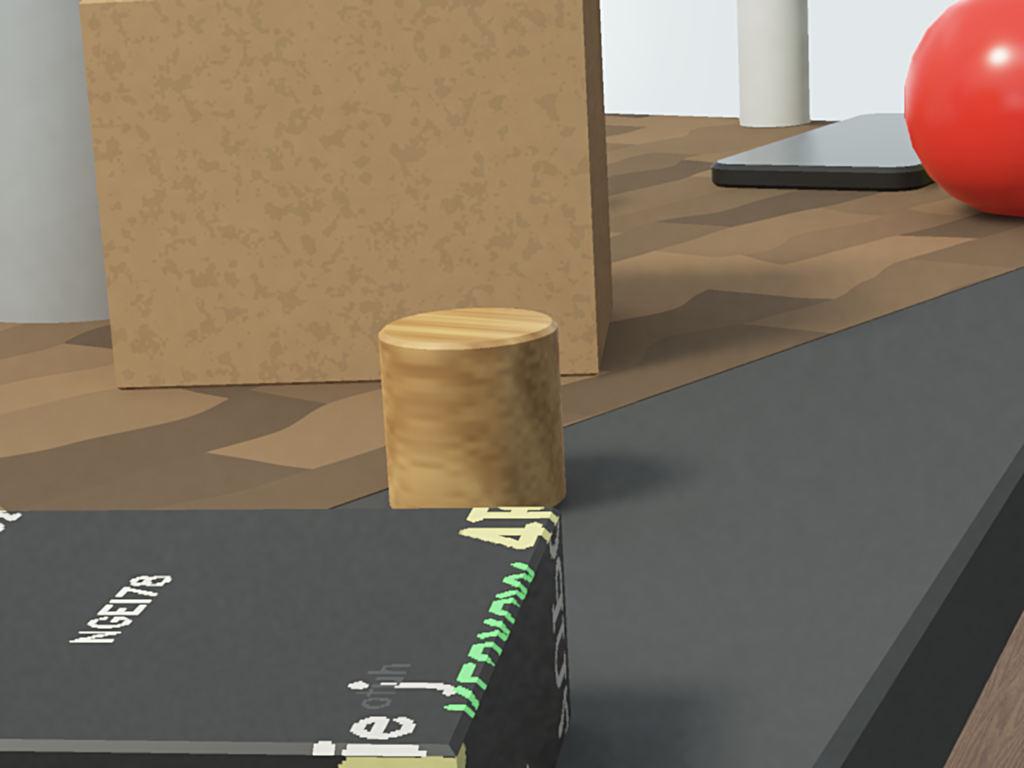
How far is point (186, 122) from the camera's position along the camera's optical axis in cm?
43.2

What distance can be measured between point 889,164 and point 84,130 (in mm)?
283

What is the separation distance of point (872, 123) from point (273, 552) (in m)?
0.59

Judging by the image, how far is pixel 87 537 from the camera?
24.6cm

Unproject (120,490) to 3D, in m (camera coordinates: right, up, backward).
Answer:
(-0.070, -0.019, -0.369)

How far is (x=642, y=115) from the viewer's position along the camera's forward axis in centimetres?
94.6

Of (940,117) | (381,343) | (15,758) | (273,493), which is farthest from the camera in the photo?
(940,117)

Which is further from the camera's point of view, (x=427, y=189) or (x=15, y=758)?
(x=427, y=189)

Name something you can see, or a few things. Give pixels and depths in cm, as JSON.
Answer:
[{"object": "cylinder", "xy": [473, 409], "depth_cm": 33.2}]

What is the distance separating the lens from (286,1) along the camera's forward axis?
424 mm

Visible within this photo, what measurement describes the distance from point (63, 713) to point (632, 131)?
713 mm

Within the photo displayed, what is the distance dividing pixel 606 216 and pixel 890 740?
0.784 feet

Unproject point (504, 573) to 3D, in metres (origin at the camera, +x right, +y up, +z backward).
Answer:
(-0.001, -0.021, -0.224)

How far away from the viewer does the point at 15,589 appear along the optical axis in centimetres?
22.8

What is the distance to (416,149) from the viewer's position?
42.9 centimetres

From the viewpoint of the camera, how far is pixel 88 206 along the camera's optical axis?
1.709 feet

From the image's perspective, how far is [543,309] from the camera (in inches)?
17.09

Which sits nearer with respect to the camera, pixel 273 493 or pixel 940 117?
pixel 273 493
